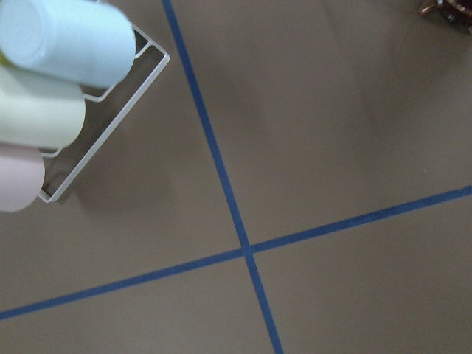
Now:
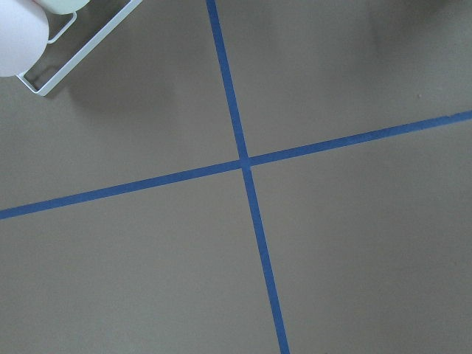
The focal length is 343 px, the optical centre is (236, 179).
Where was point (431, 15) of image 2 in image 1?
[431, 84]
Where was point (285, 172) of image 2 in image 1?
[287, 258]
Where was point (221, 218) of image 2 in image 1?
[228, 307]
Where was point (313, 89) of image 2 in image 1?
[309, 173]
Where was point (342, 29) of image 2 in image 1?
[335, 109]
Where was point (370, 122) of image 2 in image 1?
[372, 202]
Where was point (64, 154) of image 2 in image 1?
[78, 253]
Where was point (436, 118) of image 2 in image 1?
[445, 192]
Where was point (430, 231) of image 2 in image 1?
[446, 311]
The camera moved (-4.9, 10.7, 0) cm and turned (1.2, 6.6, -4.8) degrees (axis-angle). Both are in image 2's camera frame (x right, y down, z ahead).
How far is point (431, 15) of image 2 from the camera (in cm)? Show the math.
Match in image 1: (431, 84)
Lens distortion: small
Corrected for the turn = (431, 84) rotated by (-1.2, -6.6, 4.8) degrees = (387, 111)
Disparity in y = 111 - 15 = 96 px
Pixels from centre = 111 - 179 = -68 px
Depth = (focal length * move down - pixels from centre * move ahead) / disparity = (343 * 10.7 - (-68) * 0) / 96 = (3670.1 - 0) / 96 = 3670.1 / 96 = 38.2 cm
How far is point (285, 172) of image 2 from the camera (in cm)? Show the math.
Match in image 1: (287, 258)
Lens distortion: small
Corrected for the turn = (287, 258) rotated by (-1.2, -6.6, 4.8) degrees = (240, 267)
Disparity in y = 267 - 172 = 95 px
Pixels from centre = 267 - 179 = 88 px
Depth = (focal length * move down - pixels from centre * move ahead) / disparity = (343 * 10.7 - 88 * 0) / 95 = (3670.1 - 0) / 95 = 3670.1 / 95 = 38.6 cm
